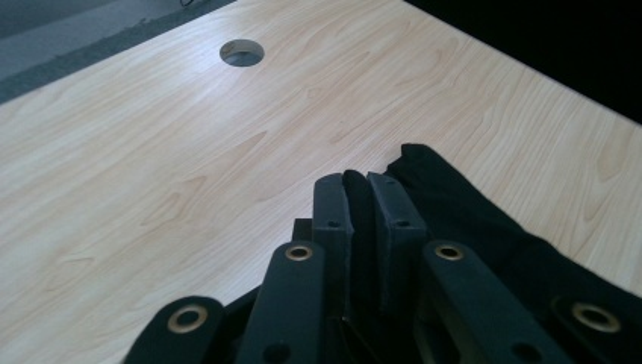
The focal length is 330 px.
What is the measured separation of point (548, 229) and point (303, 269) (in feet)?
0.998

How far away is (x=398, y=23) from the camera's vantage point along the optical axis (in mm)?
439

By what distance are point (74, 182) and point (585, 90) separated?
2.187 feet

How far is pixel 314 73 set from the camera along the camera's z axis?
0.366 meters

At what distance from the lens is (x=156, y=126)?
303 millimetres

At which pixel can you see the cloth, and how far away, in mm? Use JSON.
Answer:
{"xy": [455, 205], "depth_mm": 254}

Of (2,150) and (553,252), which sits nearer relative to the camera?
(553,252)

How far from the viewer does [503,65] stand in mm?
413

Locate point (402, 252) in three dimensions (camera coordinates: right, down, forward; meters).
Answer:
(0.019, 0.017, 0.080)

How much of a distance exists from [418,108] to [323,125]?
0.360 feet

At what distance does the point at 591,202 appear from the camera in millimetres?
312

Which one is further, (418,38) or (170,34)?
(418,38)

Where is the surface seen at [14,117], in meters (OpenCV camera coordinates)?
(-0.274, -0.058, 0.291)

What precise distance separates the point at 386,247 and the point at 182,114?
28.9 centimetres

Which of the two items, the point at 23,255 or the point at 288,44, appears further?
the point at 288,44

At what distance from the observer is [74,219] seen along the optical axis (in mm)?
248

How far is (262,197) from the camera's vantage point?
10.86 inches

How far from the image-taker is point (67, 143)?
28.3cm
